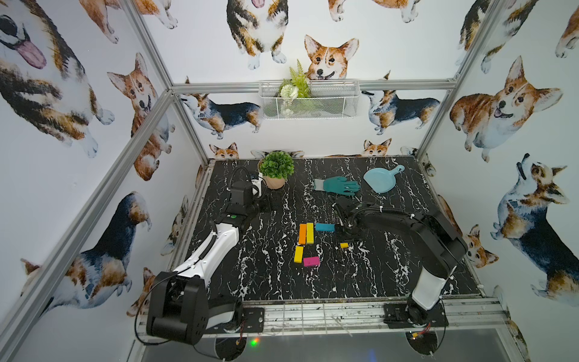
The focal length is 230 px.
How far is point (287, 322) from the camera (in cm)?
75.4
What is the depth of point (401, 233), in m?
0.559
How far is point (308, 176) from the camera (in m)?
1.162
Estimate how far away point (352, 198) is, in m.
1.072
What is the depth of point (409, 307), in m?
0.697
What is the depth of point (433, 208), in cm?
103.6
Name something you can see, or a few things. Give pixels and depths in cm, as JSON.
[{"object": "orange long block", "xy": [302, 229], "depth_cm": 96.0}, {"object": "cyan long block", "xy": [319, 227], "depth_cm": 97.4}, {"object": "small yellow block", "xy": [299, 251], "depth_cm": 90.0}, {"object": "teal rubber glove", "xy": [342, 185], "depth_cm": 110.2}, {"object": "magenta block", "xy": [311, 261], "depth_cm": 87.7}, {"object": "green potted plant", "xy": [275, 170], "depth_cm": 97.2}]
